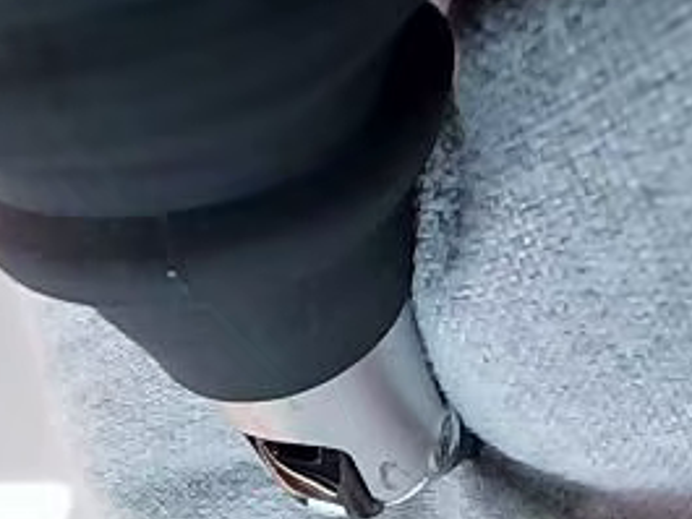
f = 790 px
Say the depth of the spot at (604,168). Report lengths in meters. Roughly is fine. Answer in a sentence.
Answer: The camera is separated from the spot at (604,168) by 0.06 m.
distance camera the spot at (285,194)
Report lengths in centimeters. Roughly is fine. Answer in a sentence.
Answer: The spot at (285,194) sits 6 cm from the camera.
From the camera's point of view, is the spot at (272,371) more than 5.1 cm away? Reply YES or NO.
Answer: YES
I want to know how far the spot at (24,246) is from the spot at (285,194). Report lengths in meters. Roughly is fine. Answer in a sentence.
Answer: The distance of the spot at (24,246) from the spot at (285,194) is about 0.02 m.
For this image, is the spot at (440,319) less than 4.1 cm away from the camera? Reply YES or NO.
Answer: NO
